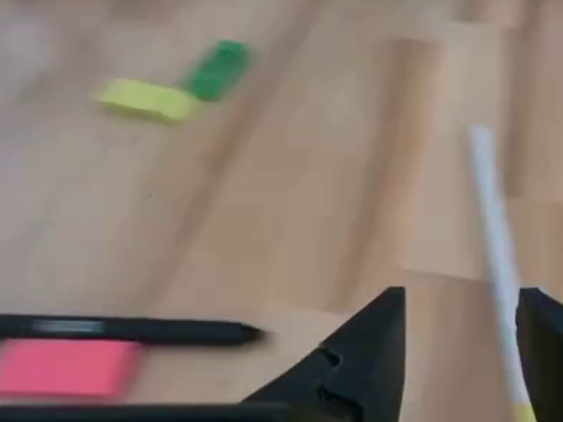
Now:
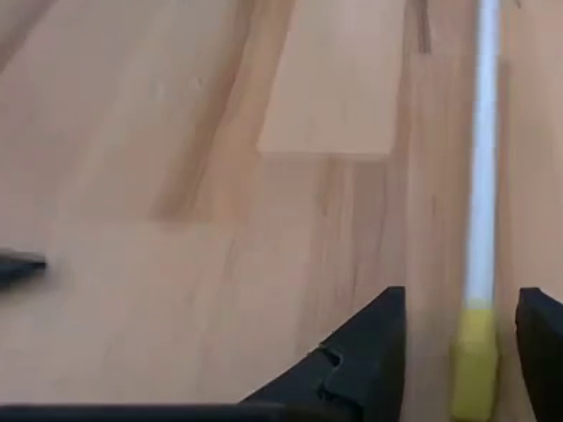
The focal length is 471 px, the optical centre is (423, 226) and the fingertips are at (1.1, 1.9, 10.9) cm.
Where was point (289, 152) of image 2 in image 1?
[418, 270]
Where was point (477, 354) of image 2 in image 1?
out of view
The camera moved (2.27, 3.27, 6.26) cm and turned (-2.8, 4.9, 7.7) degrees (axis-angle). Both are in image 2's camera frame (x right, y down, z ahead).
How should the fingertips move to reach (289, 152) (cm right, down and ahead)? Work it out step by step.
In image 1: (418, 270)
Lens distortion: small
Corrected for the turn = (418, 270) rotated by (2.8, -4.9, -7.7) degrees = (382, 250)
Parallax in y = 250 - 152 = 98 px
Pixels from centre = 250 - 226 = 24 px
Depth = (focal length × move down - pixels from centre × move ahead) / parallax = (471 × 3.27 - 24 × 6.26) / 98 = (1540.17 - 150.24) / 98 = 1389.93 / 98 = 14.2 cm
Right of the camera = (x - centre x) × depth / focal length = (289 - 423) × 14.2 / 471 = -4.0 cm
Down from the camera = (y - centre y) × depth / focal length = (152 - 226) × 14.2 / 471 = -2.2 cm
From the fingertips = (right, down, depth) - fingertips = (-4.0, -2.2, 14.2) - (1.1, 1.9, 10.9) = (-5.1, -4.1, 3.3) cm
Would the fingertips close on that exact spot? no
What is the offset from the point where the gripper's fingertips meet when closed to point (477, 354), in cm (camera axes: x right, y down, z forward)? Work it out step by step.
In image 1: out of view, so can't triangulate
Depth by eye ≈ 10.1 cm
Right of the camera = (x - centre x) × depth / focal length = (477 - 423) × 10.1 / 471 = 1.2 cm
Down from the camera = (y - centre y) × depth / focal length = (354 - 226) × 10.1 / 471 = 2.7 cm
From the fingertips = (right, down, depth) - fingertips = (1.2, 2.7, 10.1) - (1.1, 1.9, 10.9) = (0.1, 0.8, -0.8) cm
Would the fingertips close on that exact spot? yes
